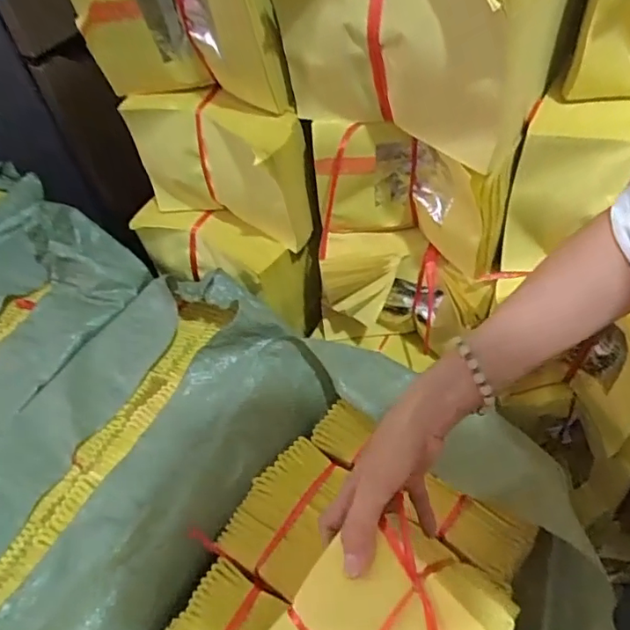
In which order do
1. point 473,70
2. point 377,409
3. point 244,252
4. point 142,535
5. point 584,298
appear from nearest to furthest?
point 584,298, point 473,70, point 142,535, point 377,409, point 244,252

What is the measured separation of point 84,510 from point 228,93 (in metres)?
0.47

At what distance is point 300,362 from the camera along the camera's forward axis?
0.62 metres

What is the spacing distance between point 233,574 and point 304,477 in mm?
113

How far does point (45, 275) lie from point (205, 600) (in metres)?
0.51

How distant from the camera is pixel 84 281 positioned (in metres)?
0.75

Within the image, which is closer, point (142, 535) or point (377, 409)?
point (142, 535)

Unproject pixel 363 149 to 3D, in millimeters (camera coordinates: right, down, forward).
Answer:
(53, -180, 603)

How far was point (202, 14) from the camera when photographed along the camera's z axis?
1.826ft

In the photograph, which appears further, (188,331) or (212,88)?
(188,331)

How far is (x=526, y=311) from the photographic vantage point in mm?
393

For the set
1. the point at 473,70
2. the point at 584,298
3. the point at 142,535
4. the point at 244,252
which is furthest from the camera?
the point at 244,252

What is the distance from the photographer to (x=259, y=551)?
0.54 metres

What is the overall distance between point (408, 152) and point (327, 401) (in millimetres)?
288

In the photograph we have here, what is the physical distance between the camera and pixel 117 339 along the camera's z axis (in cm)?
71.5

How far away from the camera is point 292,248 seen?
2.284 ft

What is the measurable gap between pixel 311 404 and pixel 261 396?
60mm

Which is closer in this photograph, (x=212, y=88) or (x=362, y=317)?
(x=212, y=88)

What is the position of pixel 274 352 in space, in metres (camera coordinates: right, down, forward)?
(-0.045, 0.041, 0.612)

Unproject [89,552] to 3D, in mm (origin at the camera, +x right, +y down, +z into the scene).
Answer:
(-218, 229, 538)

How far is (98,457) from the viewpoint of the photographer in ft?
2.02

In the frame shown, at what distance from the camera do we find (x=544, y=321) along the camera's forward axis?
39.3cm

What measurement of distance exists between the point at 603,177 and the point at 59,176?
156.2 cm
